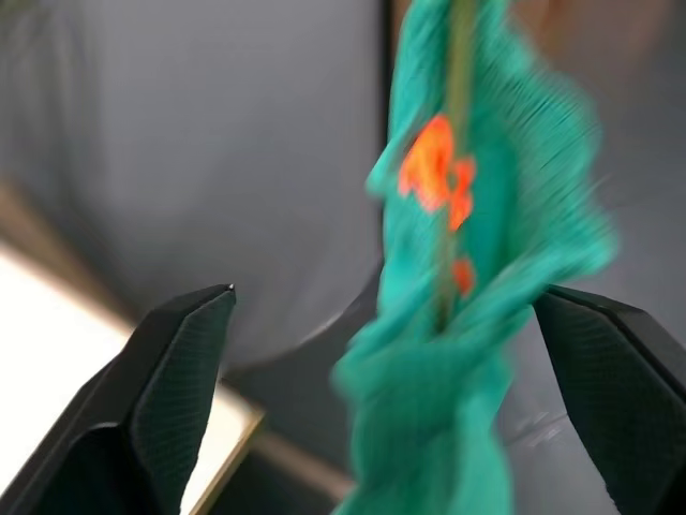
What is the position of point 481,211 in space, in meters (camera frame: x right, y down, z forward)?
(0.040, -0.013, 0.118)

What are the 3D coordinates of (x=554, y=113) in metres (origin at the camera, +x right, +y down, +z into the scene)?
(0.060, -0.040, 0.116)

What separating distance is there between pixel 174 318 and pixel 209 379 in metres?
0.017

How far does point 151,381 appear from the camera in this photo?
65mm

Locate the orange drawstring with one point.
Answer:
(434,171)

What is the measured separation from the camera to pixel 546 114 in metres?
0.116

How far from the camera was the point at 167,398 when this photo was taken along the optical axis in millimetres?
69

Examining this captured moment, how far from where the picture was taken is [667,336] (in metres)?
0.072

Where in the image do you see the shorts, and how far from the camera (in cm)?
[461, 321], 9.5 cm

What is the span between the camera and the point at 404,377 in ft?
0.319

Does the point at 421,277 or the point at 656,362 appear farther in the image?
the point at 421,277

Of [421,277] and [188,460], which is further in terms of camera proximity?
[421,277]

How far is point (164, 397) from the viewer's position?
0.068 metres

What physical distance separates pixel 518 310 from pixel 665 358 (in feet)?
0.103

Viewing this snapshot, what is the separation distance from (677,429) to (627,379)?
0.036ft

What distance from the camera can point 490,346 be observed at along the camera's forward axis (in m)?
0.096

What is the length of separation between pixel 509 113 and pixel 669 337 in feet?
0.246

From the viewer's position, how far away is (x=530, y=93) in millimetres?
118
